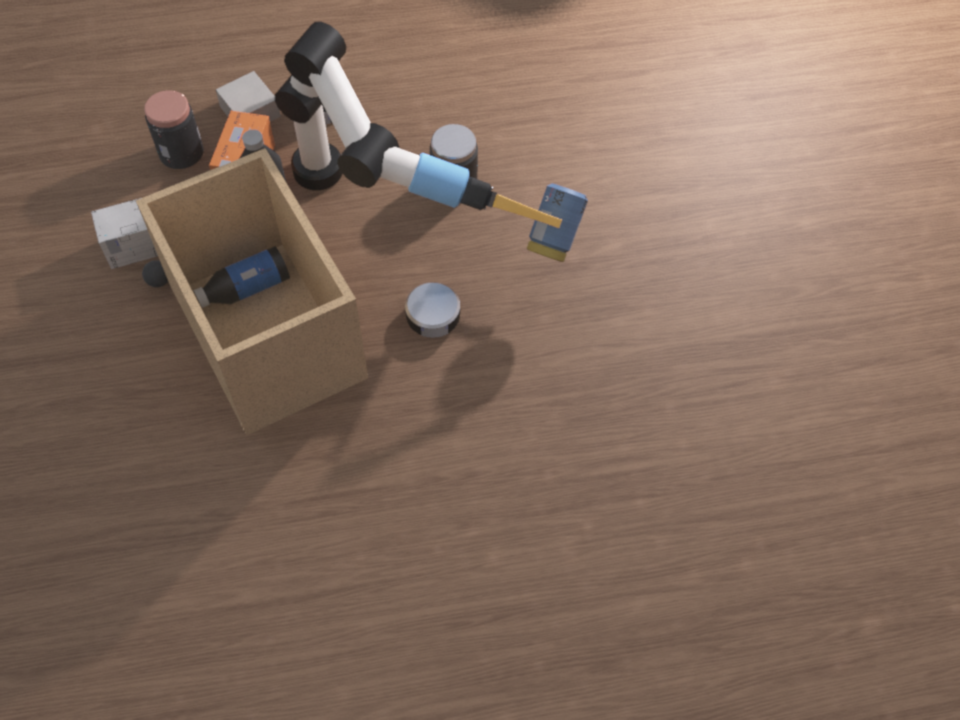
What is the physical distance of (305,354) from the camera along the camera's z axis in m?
1.561

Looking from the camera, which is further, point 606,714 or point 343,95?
point 343,95

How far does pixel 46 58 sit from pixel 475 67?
77.5 cm

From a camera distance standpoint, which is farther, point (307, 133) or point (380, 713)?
point (307, 133)

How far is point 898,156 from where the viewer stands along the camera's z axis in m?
1.933

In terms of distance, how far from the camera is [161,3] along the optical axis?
210.2 cm

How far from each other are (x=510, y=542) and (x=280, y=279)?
55.1 centimetres

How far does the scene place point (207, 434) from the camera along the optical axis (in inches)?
65.19

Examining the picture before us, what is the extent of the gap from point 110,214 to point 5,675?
70.6cm

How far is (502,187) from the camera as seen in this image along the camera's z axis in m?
1.891

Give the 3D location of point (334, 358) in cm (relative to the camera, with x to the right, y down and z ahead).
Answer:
(-20.8, -0.2, 161.0)

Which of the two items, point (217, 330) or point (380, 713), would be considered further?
point (217, 330)

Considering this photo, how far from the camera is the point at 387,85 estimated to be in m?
2.004

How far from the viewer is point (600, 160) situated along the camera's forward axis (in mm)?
1922

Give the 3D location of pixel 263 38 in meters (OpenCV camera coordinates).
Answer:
(-0.397, -0.589, 2.059)

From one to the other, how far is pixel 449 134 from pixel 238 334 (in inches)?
18.25

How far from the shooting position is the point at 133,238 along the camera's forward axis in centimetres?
175.8

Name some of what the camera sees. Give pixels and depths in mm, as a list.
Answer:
- box (248,97): 1928 mm
- can (432,309): 1727 mm
